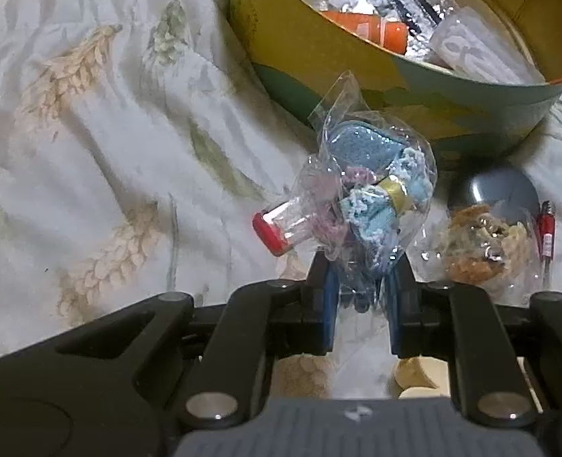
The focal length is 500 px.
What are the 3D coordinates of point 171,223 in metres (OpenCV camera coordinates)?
(-0.054, -0.002, 0.244)

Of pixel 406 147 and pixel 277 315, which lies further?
pixel 406 147

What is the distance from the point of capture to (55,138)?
9.47 inches

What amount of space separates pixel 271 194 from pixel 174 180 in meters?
0.05

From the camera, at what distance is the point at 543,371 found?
3.16 inches

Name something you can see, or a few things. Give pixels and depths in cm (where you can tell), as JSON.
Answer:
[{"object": "plastic bag", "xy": [372, 194]}, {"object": "round gold tin", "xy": [412, 90], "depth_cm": 24.2}, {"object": "orange tube", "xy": [372, 29]}, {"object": "grey puck", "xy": [493, 187], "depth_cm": 28.1}]

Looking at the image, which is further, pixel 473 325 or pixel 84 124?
pixel 84 124

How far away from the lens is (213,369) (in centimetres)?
7.6

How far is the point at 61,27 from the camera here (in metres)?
0.27

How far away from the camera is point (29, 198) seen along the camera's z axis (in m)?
0.23

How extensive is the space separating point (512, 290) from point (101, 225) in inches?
8.50

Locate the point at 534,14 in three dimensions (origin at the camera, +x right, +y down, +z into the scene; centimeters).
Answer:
(21.9, -18.4, 36.8)

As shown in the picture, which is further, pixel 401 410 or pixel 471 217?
pixel 471 217

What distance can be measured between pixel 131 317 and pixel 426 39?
0.32 meters

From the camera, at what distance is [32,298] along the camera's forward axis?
0.21 m

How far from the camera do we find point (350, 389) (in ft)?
0.75

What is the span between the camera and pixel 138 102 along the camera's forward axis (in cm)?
26.6

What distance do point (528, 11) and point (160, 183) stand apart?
13.68 inches
